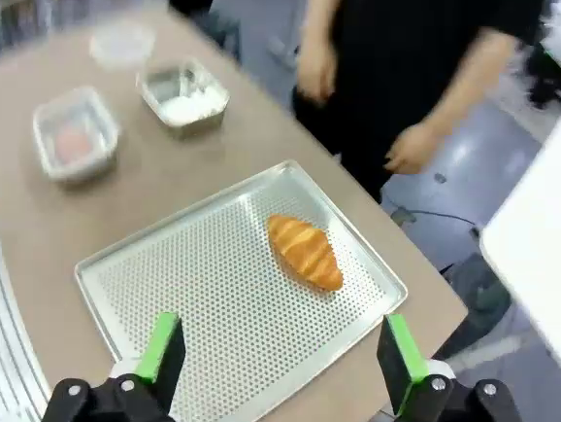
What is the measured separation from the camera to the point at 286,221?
0.513 m

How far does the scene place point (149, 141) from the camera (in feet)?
1.985

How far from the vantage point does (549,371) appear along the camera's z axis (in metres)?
1.367

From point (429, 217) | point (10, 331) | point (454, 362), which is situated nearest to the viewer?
point (10, 331)

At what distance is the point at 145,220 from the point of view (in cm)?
51.6

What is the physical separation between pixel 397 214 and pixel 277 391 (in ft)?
5.002

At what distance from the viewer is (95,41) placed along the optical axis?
0.771 m

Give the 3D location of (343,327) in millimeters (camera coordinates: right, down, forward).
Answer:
(90, 166, 478)

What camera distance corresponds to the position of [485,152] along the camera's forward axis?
7.420 feet

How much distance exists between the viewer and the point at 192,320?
0.445m

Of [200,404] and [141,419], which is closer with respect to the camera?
[141,419]

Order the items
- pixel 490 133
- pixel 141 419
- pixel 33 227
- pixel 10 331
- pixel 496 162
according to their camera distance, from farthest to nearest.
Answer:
pixel 490 133 > pixel 496 162 > pixel 33 227 > pixel 10 331 > pixel 141 419

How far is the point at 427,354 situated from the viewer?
1.550 ft

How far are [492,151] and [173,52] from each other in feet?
7.905

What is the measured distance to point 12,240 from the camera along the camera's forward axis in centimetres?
44.7

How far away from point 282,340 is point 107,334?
0.239m

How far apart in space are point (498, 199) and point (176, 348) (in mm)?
2421

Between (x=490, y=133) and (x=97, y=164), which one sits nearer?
(x=97, y=164)

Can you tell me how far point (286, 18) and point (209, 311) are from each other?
301.9cm

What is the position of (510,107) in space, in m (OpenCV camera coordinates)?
(2.234, -1.026, 2.807)

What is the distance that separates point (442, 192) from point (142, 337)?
6.307 ft

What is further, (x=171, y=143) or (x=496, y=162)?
(x=496, y=162)

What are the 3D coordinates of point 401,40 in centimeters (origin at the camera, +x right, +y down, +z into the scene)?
(23.6, -33.5, 60.5)
